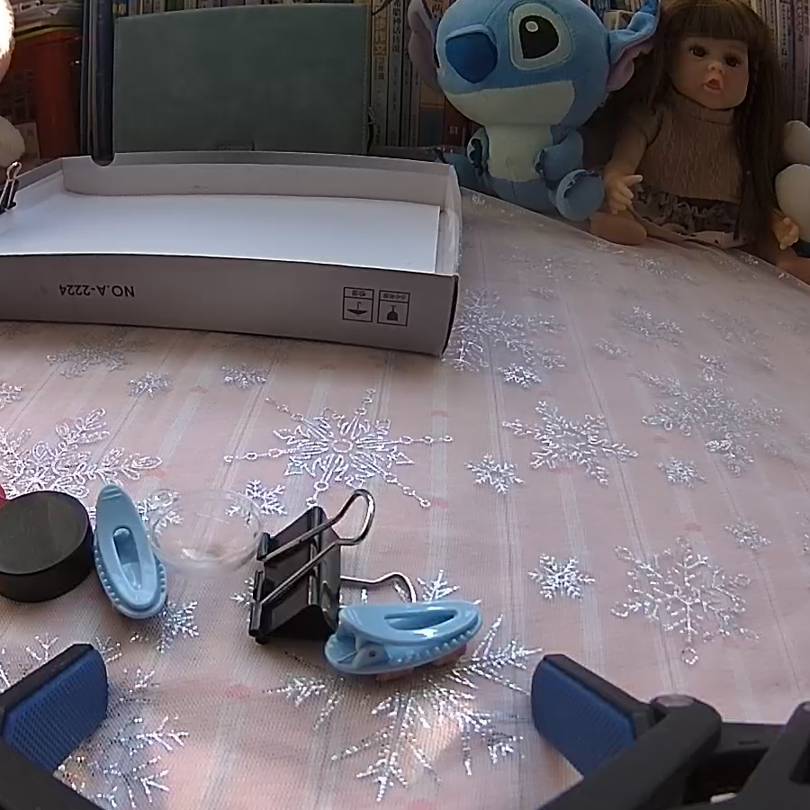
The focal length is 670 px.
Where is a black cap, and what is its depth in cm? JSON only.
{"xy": [34, 545], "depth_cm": 16.9}
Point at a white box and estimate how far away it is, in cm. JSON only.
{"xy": [175, 273], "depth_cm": 26.0}
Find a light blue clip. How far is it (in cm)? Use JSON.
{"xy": [379, 639], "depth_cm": 14.8}
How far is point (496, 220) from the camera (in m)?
0.424
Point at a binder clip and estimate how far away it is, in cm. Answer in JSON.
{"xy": [299, 578], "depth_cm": 16.1}
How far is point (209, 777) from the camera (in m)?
0.133
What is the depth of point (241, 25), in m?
0.443
